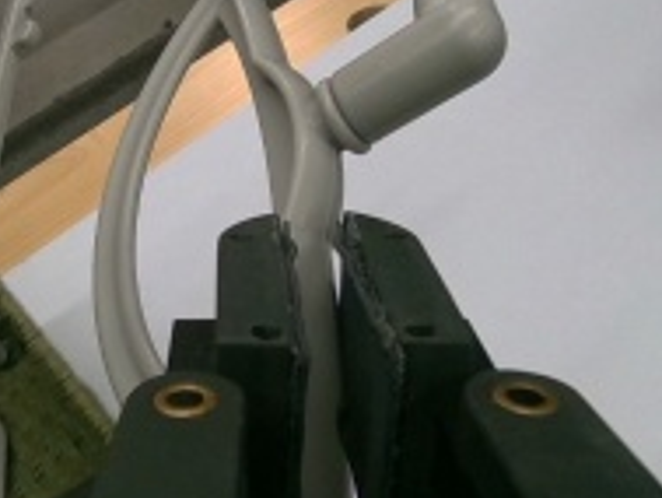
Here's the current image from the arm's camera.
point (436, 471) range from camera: 8.2 centimetres
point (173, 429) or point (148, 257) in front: Point (173, 429)
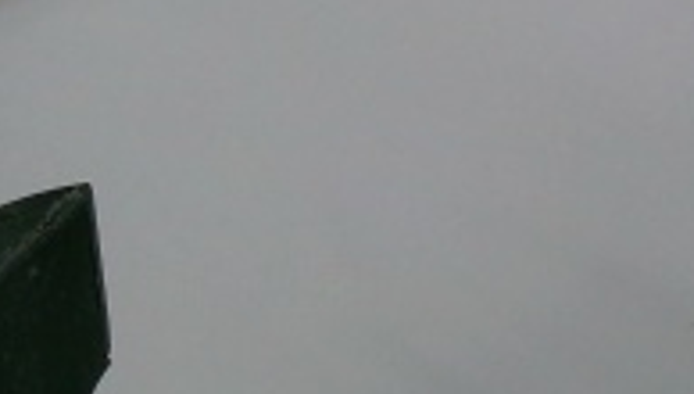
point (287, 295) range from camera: 26.4 centimetres
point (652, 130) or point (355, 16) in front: Point (652, 130)
